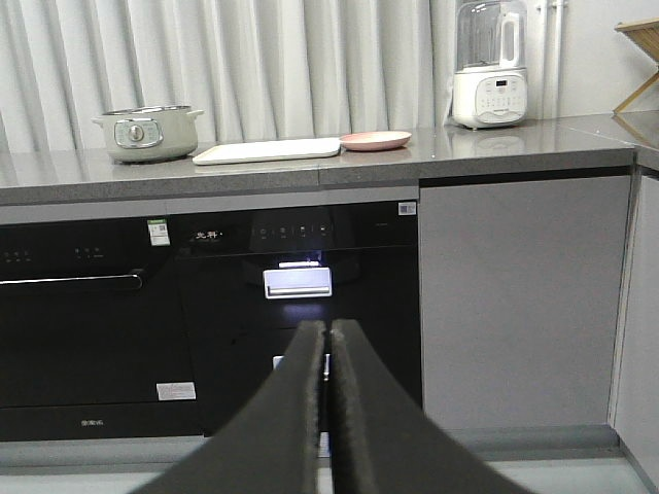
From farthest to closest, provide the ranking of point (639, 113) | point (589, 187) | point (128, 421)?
1. point (639, 113)
2. point (128, 421)
3. point (589, 187)

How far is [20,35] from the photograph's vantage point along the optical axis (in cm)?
172.6

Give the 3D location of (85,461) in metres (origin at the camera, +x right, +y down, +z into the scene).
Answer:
(-0.679, 0.647, 1.451)

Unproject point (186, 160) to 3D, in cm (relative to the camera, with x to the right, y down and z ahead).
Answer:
(-38.2, -19.6, 139.0)

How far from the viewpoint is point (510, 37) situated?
1.475 metres

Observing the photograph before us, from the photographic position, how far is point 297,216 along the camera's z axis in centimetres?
118.9

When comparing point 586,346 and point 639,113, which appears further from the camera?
point 639,113

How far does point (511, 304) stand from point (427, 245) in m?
0.252

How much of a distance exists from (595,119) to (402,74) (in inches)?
23.88

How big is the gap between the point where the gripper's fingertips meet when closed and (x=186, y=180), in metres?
1.097

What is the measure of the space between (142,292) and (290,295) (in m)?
0.364

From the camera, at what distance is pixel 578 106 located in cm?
167.5

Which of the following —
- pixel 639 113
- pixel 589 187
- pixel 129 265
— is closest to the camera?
pixel 589 187

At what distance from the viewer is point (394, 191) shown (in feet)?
3.798

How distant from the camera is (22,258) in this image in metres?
1.247

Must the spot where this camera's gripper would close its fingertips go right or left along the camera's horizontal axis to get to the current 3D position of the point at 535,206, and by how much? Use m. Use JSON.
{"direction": "right", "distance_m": 0.465}

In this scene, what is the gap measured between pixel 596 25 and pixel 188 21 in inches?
50.54

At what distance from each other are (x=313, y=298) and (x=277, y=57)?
874 millimetres

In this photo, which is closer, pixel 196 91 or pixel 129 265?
pixel 129 265

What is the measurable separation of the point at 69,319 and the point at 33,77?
967mm

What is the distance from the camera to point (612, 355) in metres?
1.261

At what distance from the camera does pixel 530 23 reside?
1.593m

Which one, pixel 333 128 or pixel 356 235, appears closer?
pixel 356 235

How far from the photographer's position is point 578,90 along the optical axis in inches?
65.31

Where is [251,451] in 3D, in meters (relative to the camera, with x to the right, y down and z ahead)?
(-0.010, 0.029, 0.067)

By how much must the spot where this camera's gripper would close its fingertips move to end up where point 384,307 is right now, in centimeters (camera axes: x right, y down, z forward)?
(13.9, 15.5, 113.2)

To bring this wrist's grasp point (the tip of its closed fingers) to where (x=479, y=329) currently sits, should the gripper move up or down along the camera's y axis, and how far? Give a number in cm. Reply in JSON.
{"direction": "down", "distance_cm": 21.0}
